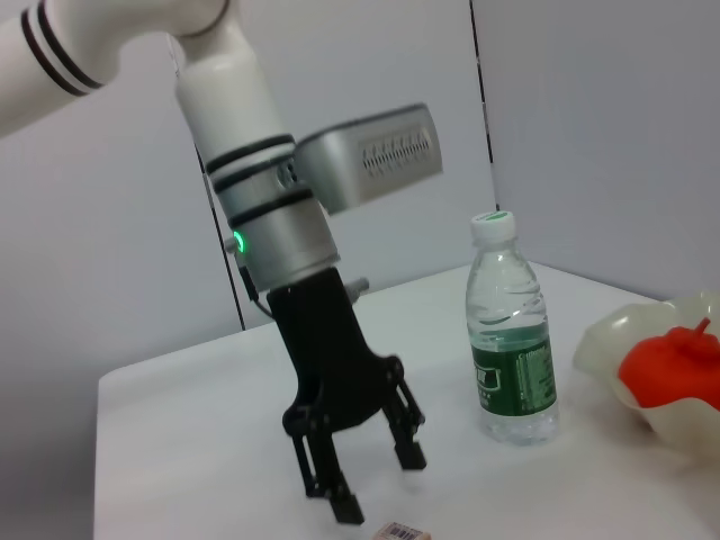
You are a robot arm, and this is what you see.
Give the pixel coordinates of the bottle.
x=512, y=331
